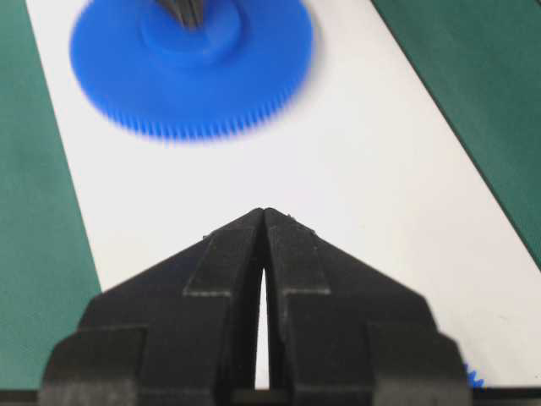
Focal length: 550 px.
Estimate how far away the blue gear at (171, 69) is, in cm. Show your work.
True size ~ 14.7 cm
Edge pixels: (73, 69), (308, 69)
Apparent size = 308 - 73 = 235 px
Distance from the camera = focal length * true size / apparent size = 550 * 14.7 / 235 = 34.4 cm
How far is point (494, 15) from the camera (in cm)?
41.0
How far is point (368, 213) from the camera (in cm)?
31.5
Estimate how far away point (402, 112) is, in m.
0.344
